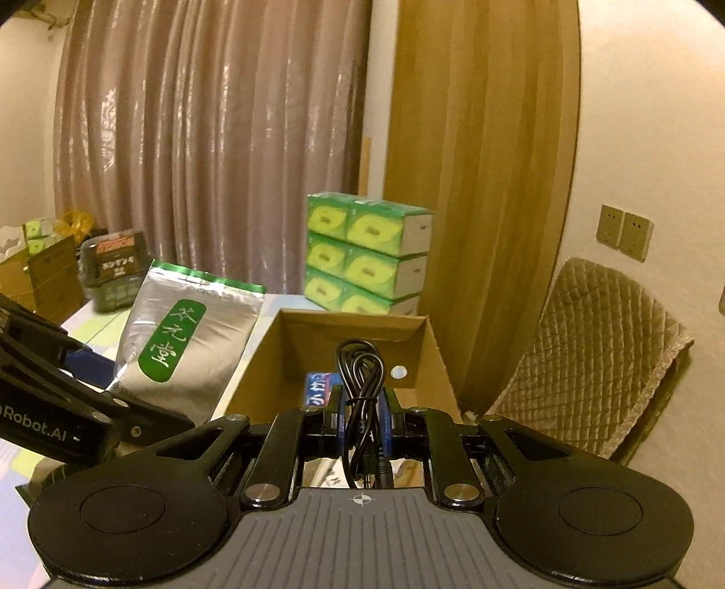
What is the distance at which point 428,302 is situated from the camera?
0.85 metres

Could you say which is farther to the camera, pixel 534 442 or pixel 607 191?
pixel 607 191

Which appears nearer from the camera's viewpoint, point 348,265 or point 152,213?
point 348,265

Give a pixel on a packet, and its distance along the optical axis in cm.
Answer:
[319,389], 46.8 cm

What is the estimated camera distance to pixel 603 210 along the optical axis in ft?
2.05

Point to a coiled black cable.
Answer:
(360,385)

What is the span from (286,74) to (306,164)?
1.522 feet

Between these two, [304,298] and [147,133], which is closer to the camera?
[304,298]

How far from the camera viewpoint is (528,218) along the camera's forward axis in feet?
2.54

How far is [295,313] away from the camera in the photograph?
0.47m

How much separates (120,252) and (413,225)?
0.65m

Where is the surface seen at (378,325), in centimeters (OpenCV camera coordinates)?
(2.4, 1.5, 47.5)

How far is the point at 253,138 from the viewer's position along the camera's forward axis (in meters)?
1.39

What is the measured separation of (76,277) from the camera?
3.845 ft

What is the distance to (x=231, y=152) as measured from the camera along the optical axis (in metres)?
1.39

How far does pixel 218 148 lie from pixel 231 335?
5.104 ft

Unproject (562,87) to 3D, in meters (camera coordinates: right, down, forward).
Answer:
(0.520, -0.585, 0.617)

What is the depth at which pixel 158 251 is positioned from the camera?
4.908 feet

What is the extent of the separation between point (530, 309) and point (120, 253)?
1081 mm
